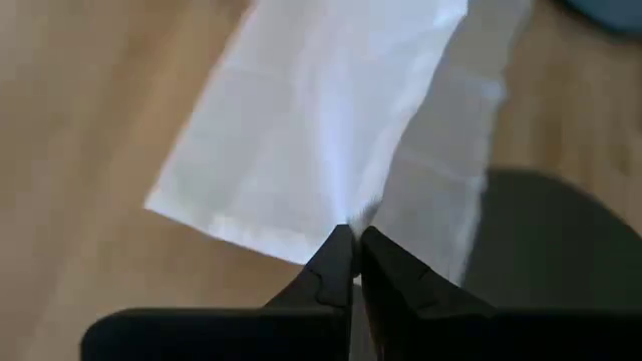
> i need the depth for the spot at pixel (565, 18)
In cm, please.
39.2 centimetres.
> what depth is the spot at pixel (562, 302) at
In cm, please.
31.6 centimetres.
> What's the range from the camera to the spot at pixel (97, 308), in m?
0.228 metres.
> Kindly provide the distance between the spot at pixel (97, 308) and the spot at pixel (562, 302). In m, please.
0.406 metres.
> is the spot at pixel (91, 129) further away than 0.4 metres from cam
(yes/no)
No.
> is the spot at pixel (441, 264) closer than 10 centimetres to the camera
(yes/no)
No.
